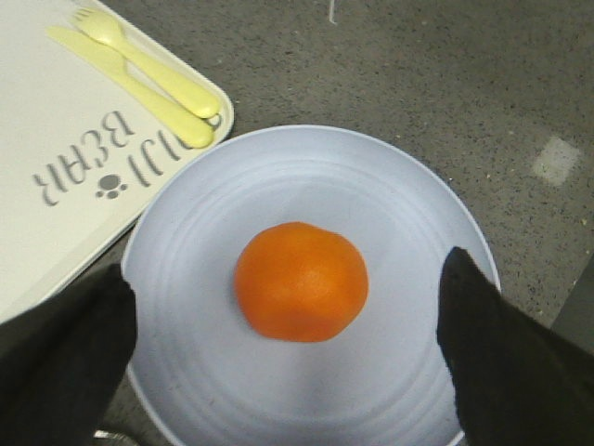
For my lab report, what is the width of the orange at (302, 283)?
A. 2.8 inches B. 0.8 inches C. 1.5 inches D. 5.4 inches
A.

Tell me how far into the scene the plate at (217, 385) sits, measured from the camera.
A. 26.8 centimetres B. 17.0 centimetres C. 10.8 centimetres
A.

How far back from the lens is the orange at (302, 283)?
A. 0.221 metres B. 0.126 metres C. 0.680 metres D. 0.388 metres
A.

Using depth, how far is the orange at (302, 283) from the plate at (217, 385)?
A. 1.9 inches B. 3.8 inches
B.

